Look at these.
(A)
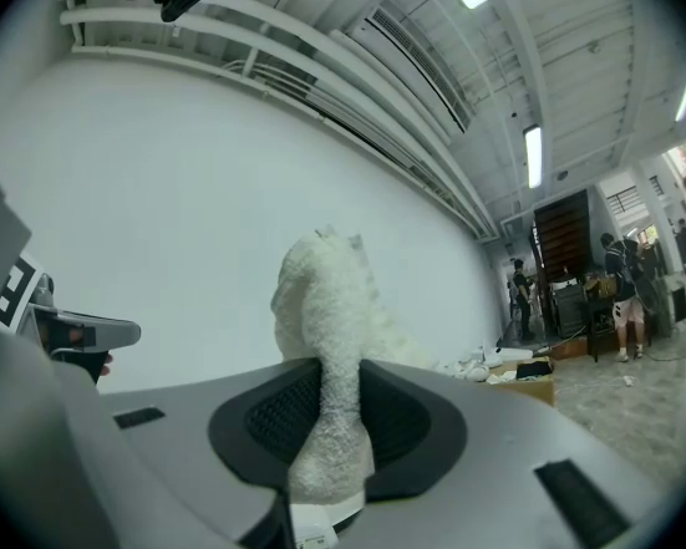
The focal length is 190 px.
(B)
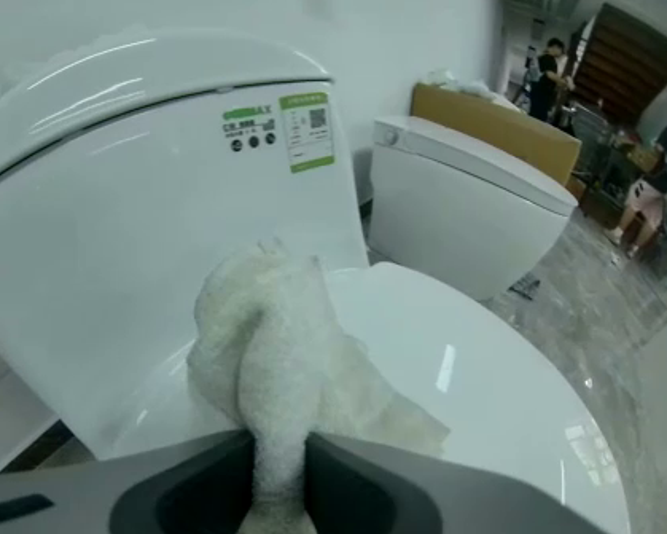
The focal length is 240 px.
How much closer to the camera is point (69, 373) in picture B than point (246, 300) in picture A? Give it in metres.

0.58

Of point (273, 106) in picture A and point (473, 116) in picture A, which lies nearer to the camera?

point (273, 106) in picture A

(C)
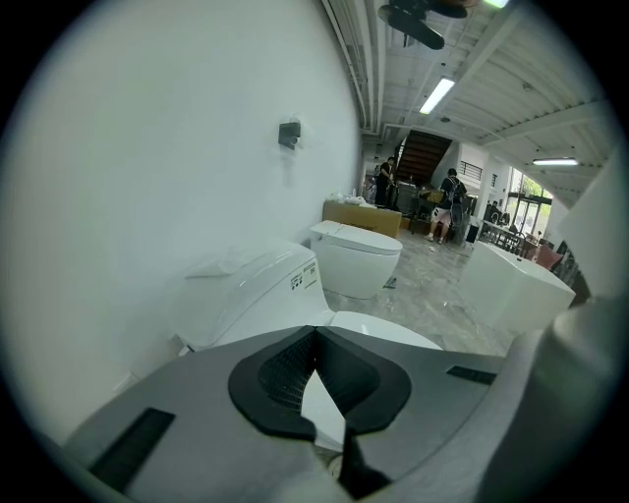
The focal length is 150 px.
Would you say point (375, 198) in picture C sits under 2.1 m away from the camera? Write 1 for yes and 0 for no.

0

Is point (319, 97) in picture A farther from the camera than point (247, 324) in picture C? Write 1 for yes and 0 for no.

1

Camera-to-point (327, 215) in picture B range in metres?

0.29

